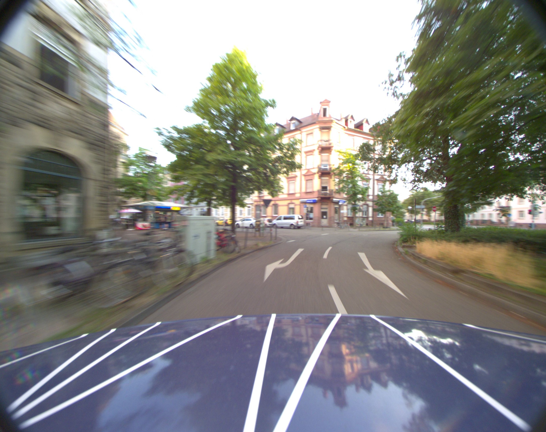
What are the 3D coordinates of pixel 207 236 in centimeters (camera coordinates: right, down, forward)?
(-213, 58, 611)

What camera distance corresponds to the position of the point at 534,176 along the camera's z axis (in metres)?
9.35

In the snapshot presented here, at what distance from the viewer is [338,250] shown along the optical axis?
9.72 m

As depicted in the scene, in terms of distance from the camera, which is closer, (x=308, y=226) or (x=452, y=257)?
(x=452, y=257)

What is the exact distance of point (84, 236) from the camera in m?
6.84

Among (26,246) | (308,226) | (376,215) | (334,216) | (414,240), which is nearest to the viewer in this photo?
(26,246)

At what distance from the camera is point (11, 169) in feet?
16.9

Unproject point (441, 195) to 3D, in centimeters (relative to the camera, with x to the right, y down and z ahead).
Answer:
(706, -95, 809)

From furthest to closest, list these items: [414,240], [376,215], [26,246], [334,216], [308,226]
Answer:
[376,215]
[334,216]
[308,226]
[414,240]
[26,246]

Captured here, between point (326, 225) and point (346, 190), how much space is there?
6.21 m

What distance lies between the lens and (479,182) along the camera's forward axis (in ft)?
25.1

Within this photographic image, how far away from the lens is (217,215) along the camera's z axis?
147ft

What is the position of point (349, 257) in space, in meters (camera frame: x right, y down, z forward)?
(3.18, 1.64, 8.13)

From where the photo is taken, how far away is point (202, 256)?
21.0ft

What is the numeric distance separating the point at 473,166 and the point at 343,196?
23322 mm

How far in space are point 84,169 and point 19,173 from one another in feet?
5.10

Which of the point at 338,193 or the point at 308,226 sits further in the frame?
the point at 338,193

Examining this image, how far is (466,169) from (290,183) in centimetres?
2645

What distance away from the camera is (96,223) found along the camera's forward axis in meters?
7.26

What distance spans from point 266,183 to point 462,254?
8.82 metres

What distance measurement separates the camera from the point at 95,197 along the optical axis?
23.6 ft

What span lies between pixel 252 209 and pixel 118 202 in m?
29.4
